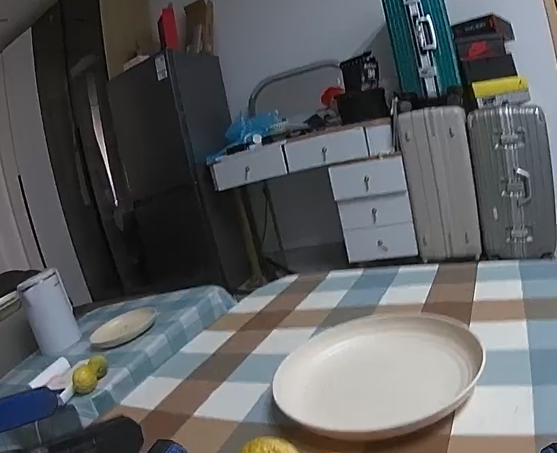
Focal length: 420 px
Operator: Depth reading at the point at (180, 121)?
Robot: 2.19m
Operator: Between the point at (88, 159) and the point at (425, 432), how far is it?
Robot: 2.86m
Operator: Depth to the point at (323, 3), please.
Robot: 2.24m
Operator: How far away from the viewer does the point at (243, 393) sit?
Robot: 0.42m
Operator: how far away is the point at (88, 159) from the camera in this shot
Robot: 2.67m
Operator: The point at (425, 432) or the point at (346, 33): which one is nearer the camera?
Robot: the point at (425, 432)
